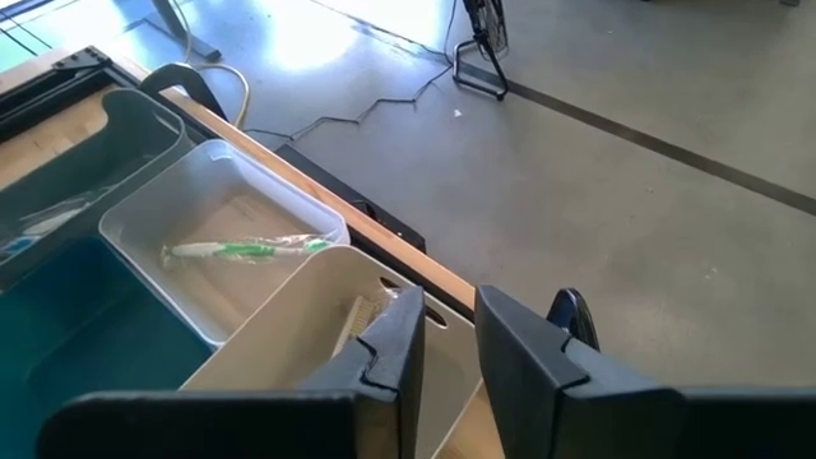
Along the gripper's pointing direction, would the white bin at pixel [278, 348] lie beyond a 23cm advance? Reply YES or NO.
NO
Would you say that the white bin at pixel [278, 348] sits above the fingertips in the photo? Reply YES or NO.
NO
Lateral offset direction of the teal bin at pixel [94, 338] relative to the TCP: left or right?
left
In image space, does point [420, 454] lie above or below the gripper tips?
below
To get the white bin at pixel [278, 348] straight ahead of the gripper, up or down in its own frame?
down
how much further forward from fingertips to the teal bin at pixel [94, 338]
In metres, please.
0.198
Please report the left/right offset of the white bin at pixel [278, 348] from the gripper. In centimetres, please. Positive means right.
-10.9
